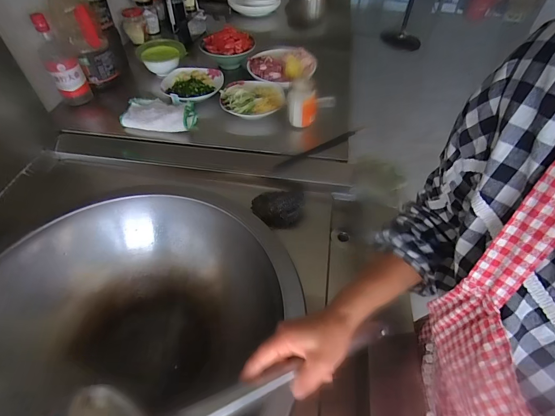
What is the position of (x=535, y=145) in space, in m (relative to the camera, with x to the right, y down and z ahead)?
(0.160, -0.039, 0.197)

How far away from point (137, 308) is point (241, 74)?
804 mm

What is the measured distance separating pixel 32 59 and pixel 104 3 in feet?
0.852

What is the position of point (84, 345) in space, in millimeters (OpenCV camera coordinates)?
(-335, 238, 555)

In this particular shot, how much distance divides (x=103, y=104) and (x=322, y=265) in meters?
0.771

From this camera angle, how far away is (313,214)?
78.9 centimetres

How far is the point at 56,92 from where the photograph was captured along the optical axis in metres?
0.809

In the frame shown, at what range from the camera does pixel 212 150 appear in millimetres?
772

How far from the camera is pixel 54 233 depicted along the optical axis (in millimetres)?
610

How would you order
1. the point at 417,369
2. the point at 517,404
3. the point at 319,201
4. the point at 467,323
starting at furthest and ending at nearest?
the point at 319,201
the point at 417,369
the point at 467,323
the point at 517,404

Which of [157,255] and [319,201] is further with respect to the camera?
[319,201]

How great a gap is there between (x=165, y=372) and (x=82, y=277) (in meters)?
0.251

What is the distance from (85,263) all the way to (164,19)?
1.026 meters

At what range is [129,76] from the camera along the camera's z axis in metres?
0.977

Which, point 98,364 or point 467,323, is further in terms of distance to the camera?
point 98,364

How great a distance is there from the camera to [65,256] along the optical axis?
0.623 metres

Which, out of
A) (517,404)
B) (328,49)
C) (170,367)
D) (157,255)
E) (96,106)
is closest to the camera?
(517,404)

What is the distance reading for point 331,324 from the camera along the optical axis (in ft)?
1.102

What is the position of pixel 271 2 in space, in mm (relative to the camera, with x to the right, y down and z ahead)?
(-27, -835, 1299)

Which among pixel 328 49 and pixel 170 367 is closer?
pixel 170 367

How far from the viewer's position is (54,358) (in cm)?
50.0

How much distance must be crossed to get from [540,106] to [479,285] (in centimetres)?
12.8

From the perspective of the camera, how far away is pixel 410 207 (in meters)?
0.394
